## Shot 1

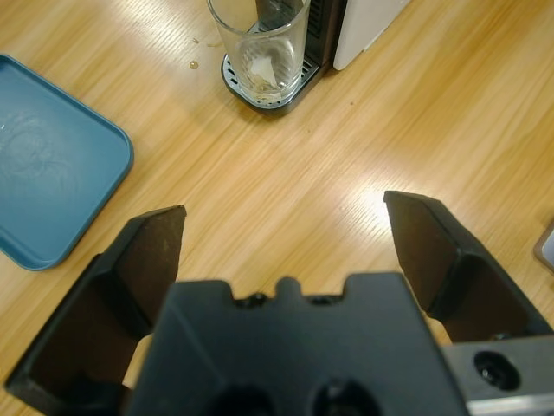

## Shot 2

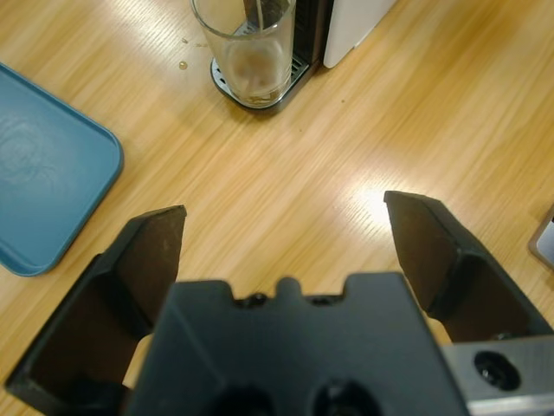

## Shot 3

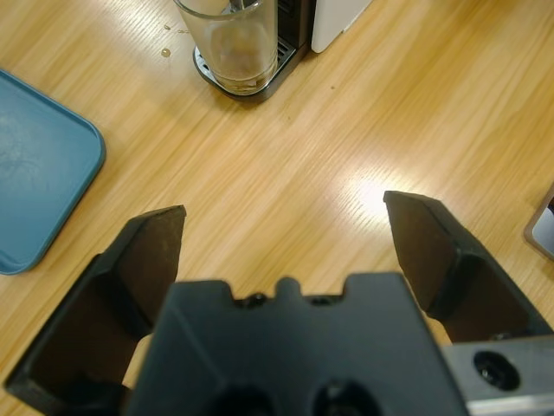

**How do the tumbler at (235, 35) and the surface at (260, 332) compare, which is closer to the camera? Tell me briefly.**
Going with the surface at (260, 332).

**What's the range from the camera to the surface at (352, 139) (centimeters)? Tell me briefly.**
About 26.2 centimeters.

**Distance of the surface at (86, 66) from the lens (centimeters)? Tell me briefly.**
26.9 centimeters or so.

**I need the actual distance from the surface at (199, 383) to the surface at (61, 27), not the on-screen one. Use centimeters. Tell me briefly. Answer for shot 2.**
43.6 centimeters or so.

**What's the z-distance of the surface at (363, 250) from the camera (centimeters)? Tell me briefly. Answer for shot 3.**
Roughly 25.2 centimeters.

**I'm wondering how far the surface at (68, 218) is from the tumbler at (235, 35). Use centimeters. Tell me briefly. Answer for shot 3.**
They're about 23.2 centimeters apart.

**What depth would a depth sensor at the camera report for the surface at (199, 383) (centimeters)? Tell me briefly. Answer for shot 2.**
The camera is 4.1 centimeters from the surface at (199, 383).

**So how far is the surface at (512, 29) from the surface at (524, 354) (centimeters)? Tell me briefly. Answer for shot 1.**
Around 41.7 centimeters, point to point.

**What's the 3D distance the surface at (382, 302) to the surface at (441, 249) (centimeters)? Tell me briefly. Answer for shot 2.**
Somewhere around 4.1 centimeters.

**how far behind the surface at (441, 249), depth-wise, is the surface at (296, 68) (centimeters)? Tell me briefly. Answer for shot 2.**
About 17.6 centimeters further away.

